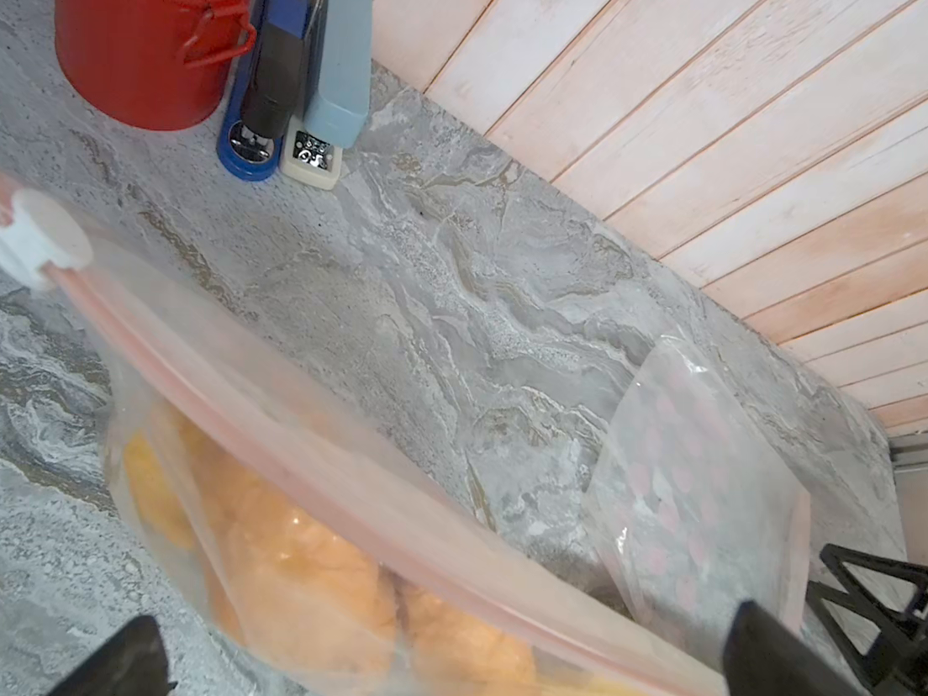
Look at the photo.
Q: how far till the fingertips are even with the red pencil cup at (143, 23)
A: About 22.9 centimetres along the axis.
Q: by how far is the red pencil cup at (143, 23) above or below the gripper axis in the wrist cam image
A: Approximately 8.1 centimetres up.
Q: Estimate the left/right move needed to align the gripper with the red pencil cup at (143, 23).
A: About 14.1 centimetres left.
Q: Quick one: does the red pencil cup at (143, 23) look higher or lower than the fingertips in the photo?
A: The red pencil cup at (143, 23) is higher in the photo.
